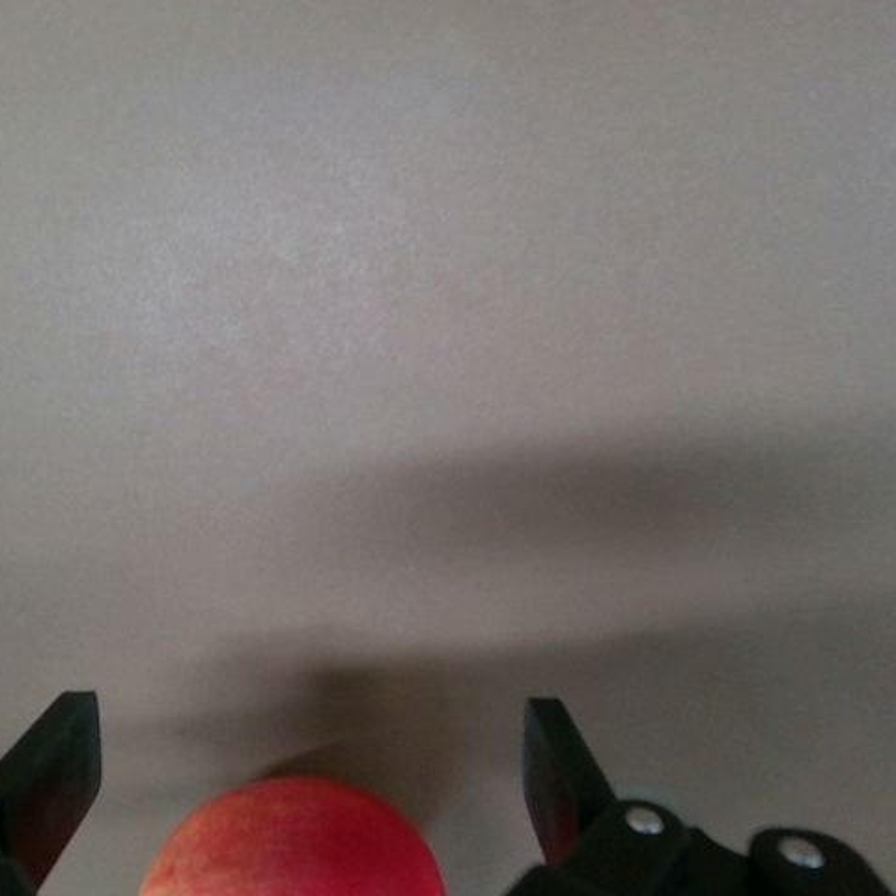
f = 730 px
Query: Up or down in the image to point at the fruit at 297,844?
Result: Shift down, then it points at the fruit at 297,844.
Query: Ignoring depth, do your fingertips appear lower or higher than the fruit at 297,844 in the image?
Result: The fingertips are higher in the image.
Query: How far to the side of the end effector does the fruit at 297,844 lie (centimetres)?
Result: About 0.5 centimetres left, I think.
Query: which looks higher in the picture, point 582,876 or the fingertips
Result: The fingertips are higher in the picture.
